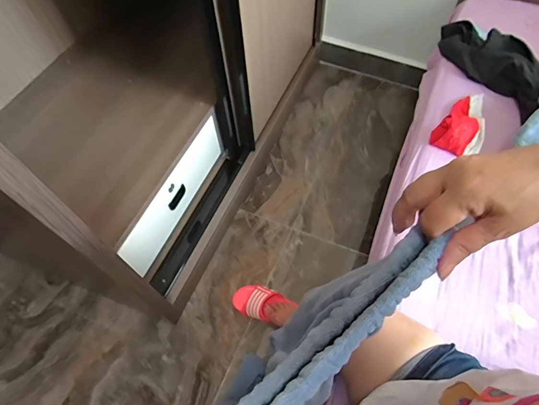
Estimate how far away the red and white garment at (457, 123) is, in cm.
80.1
